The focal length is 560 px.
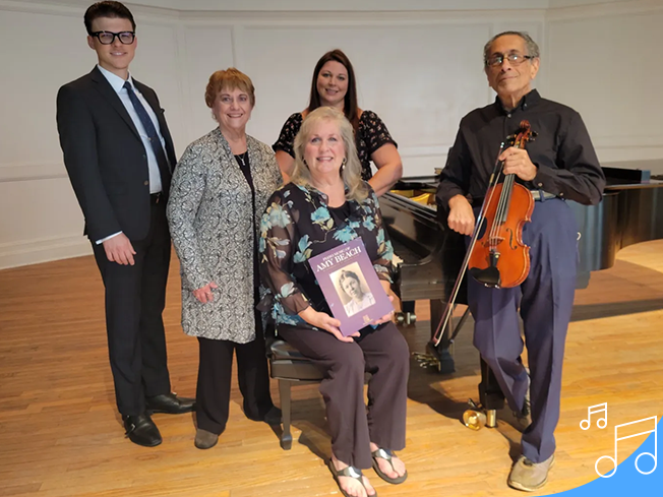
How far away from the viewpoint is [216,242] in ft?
7.85

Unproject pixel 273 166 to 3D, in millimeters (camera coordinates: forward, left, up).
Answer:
(2531, 265, 373)

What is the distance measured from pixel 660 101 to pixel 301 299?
24.9ft

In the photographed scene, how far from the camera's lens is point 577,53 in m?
7.97

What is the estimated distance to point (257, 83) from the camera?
25.2 ft

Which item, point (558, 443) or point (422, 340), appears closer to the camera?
point (558, 443)

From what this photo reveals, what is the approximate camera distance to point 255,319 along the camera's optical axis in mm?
2559

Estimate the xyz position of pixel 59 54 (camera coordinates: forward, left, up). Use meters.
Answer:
(6.44, 3.13, 2.23)

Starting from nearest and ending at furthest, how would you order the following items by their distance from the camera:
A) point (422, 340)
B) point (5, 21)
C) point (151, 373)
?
point (151, 373) < point (422, 340) < point (5, 21)

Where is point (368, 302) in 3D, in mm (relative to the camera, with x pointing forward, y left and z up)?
(2243, -149, -217)

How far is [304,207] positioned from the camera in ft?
7.43

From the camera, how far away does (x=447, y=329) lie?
10.9 feet

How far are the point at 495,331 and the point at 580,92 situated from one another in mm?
6996

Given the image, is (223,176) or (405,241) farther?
(405,241)

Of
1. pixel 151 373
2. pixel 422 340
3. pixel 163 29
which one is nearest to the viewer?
pixel 151 373

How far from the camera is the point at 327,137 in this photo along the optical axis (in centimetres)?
225

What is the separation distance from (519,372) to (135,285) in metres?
1.73

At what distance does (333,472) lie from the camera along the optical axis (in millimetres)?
2354

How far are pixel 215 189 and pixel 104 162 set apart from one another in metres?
0.49

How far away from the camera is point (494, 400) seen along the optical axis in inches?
103

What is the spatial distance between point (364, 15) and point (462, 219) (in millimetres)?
6324

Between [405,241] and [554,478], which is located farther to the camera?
[405,241]

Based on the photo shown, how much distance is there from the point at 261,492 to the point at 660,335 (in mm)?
2886
